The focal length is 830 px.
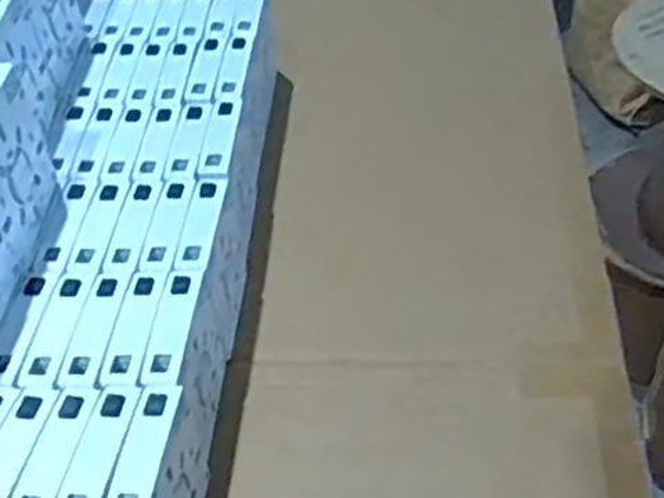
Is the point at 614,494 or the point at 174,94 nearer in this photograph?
the point at 614,494

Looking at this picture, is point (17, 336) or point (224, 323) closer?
point (17, 336)

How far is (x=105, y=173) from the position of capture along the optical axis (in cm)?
56.7

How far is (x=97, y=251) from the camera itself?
1.688 ft

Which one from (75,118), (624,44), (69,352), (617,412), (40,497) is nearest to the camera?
(40,497)

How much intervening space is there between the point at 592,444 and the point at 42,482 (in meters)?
0.310

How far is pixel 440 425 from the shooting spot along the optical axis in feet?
1.661

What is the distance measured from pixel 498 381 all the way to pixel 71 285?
10.49 inches

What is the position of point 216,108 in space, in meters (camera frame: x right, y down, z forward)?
(-0.082, -0.099, 0.615)

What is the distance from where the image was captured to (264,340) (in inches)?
22.45

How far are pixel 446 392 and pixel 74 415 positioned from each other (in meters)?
0.225

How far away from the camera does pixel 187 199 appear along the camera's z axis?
54.4cm

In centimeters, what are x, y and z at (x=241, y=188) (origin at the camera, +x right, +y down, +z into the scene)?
(-6.6, -4.3, 62.3)

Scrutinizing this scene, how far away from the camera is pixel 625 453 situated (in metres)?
0.482

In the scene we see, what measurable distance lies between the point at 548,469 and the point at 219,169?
287 mm

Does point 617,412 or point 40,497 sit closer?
point 40,497

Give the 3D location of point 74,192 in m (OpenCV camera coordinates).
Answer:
(-0.167, -0.035, 0.556)

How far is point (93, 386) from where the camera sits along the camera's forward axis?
0.436 meters

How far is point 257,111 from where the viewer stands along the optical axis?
688 mm

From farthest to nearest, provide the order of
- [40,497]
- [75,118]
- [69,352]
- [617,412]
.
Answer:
[75,118] > [617,412] > [69,352] > [40,497]

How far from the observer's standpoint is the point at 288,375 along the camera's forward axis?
0.541 m

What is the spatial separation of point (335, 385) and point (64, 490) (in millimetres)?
192

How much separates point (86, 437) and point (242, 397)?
0.431 feet
